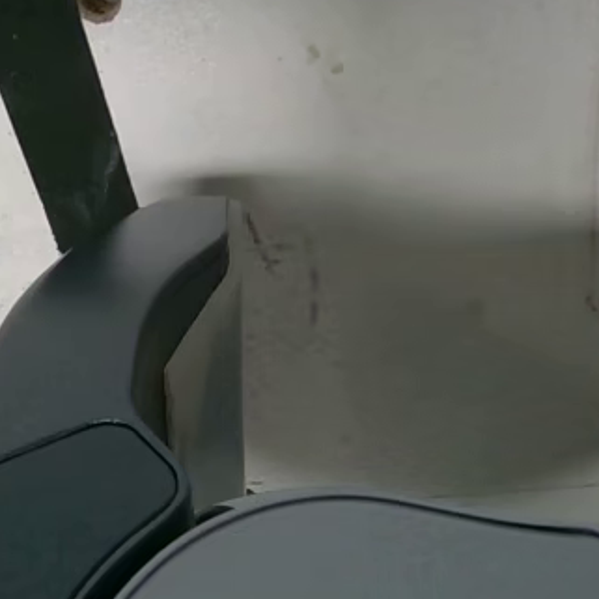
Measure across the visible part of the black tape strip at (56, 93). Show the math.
Physical span ≈ 1.9 cm
Edge pixels: (7, 108), (100, 80)
Span in pixels = √((100 - 7)² + (108 - 80)²) = 97 px
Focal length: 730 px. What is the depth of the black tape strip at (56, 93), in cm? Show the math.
Depth = focal length · physical span / span in pixels = 730 · 1.9 / 97 = 14.3 cm
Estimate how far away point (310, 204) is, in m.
0.146
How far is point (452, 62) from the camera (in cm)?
13.0
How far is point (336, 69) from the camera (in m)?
0.131
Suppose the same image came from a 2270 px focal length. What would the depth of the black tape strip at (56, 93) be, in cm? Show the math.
Depth = focal length · physical span / span in pixels = 2270 · 1.9 / 97 = 44.5 cm
